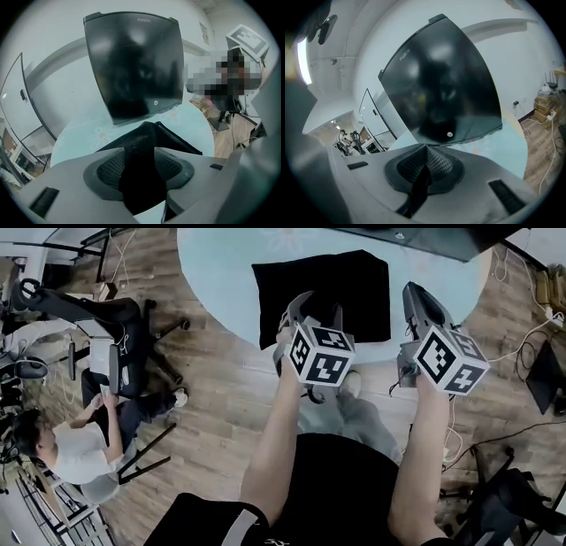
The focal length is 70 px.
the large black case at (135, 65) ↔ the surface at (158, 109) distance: 21 centimetres
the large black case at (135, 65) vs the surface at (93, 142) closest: The large black case at (135, 65)
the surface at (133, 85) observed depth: 24 centimetres
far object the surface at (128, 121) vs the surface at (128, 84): The surface at (128, 121)
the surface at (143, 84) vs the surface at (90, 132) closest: The surface at (143, 84)
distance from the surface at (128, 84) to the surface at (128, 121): 15 centimetres
